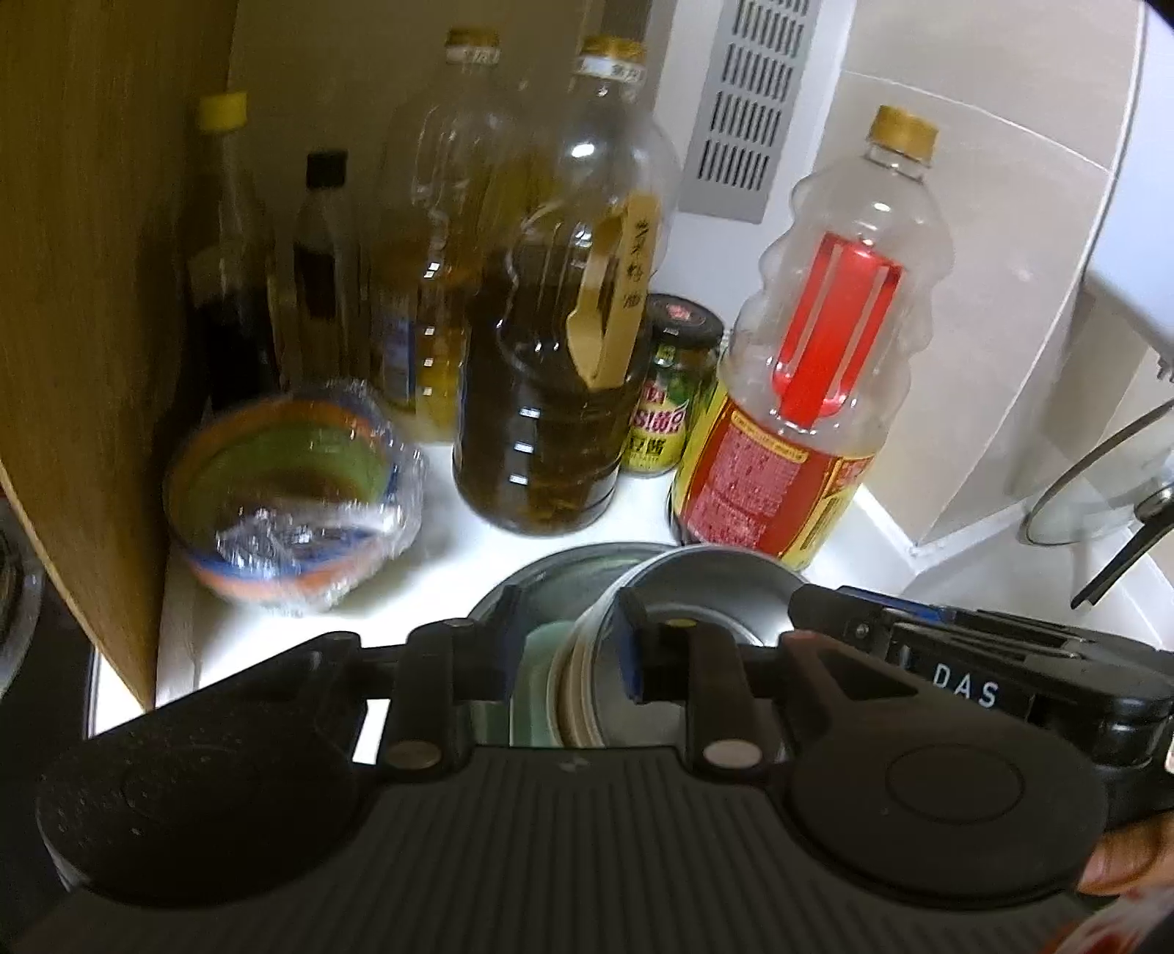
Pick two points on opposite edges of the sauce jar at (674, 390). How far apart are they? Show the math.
Real size ≈ 13.0 cm
Opposite edges: (661, 475), (688, 299)
Size in pixels = √((688 - 661)² + (475 - 299)²) = 178 px
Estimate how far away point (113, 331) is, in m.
0.178
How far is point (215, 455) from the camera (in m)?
0.279
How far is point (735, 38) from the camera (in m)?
0.271
